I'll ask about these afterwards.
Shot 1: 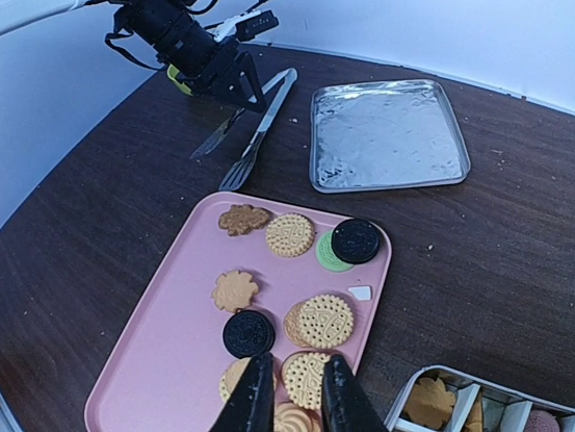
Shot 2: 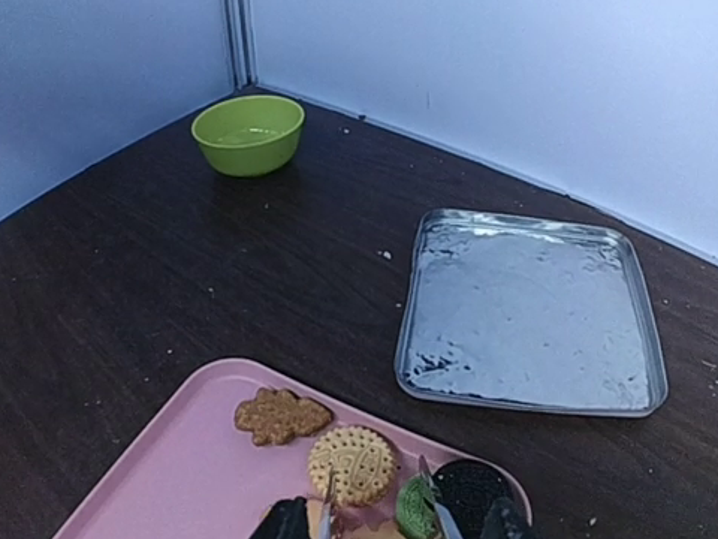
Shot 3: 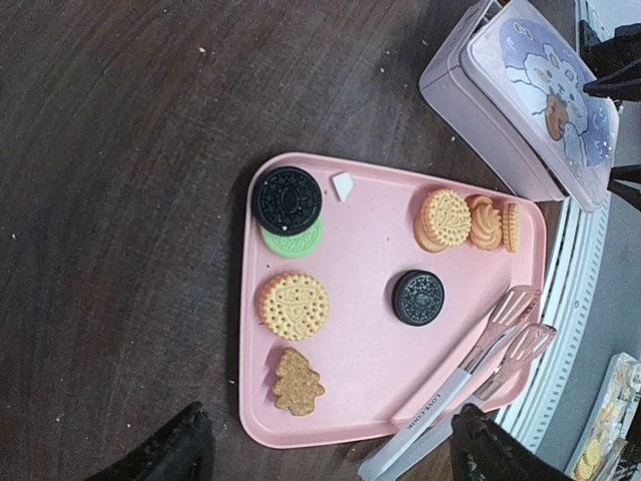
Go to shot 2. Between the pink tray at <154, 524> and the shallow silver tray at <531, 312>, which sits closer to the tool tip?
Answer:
pink tray
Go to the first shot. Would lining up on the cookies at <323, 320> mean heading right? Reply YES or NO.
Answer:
YES
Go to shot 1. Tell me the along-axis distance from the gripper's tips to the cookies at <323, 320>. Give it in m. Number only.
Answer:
0.145
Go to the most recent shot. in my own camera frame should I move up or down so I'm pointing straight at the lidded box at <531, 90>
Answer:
up
